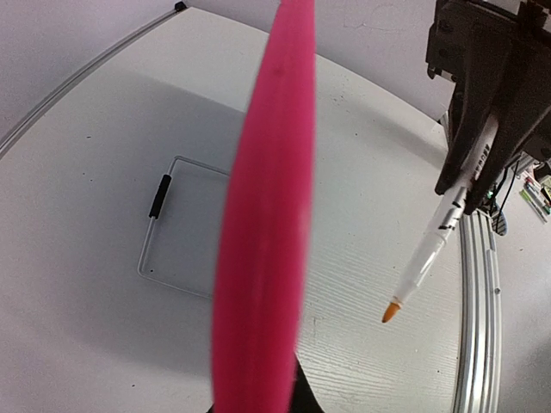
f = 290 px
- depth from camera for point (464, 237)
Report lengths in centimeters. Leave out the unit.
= 44.9
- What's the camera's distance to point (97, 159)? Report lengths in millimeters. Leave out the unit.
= 327
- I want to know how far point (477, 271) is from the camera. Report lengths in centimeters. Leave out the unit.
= 40.5
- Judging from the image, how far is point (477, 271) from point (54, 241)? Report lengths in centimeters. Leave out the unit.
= 61.5
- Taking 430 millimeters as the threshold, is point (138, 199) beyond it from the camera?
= no
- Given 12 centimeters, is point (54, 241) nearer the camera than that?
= no
